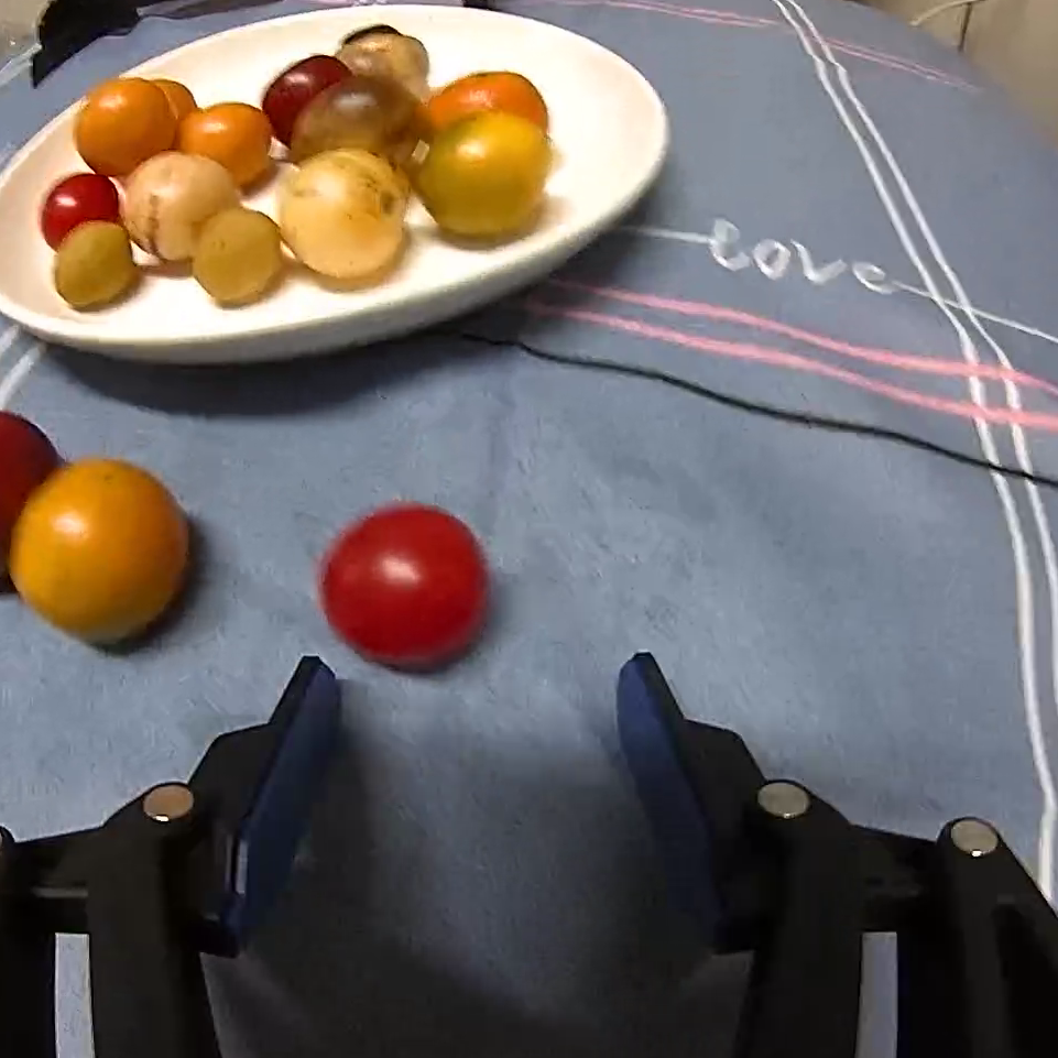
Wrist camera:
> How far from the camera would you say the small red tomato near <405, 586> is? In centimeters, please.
Roughly 11.6 centimeters from the viewpoint.
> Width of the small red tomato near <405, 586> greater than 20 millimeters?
yes
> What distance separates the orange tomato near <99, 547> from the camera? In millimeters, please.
Around 113 millimeters.
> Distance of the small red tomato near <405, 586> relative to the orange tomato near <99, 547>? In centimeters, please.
About 5.9 centimeters.
